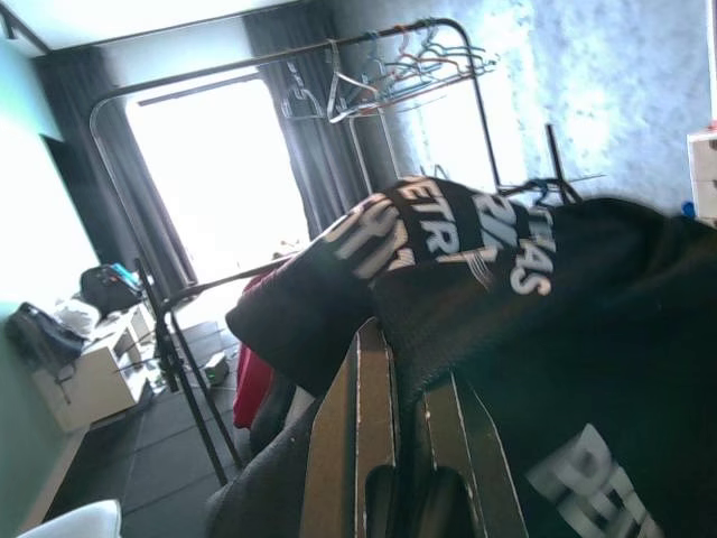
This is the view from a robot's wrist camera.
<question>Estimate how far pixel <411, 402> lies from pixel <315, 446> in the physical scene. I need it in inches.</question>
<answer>0.7 inches</answer>
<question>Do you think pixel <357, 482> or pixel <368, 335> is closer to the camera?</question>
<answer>Pixel <357, 482></answer>
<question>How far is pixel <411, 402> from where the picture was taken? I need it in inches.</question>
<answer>2.9 inches</answer>
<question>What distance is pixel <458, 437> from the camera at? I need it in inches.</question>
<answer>2.7 inches</answer>
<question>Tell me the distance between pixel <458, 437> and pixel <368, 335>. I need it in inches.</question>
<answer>1.0 inches</answer>
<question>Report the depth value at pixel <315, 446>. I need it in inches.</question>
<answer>2.7 inches</answer>
